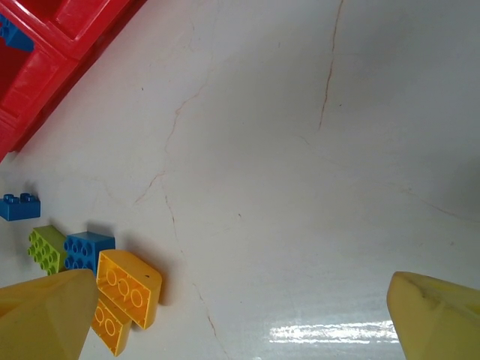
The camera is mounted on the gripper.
Pulled directly away from the camera, would the blue brick at (22, 208) lead the way ahead of the yellow plastic brick at (130, 283)? -> yes
After a quarter turn clockwise of the image, which of the blue brick at (22, 208) or the yellow plastic brick at (130, 283) lies closer to the left edge? -> the yellow plastic brick
Shifting my gaze from the blue brick at (22, 208) to the yellow plastic brick at (130, 283) in this shot, do my eyes move left or right? -> right
Suppose the yellow plastic brick at (130, 283) got nudged directly toward the blue brick at (22, 208). Would it move to the right or left in the image? -> left
Moving straight from the camera at a steady speed, which of the yellow plastic brick at (130, 283) or the blue brick at (22, 208) would be reached later? -> the blue brick
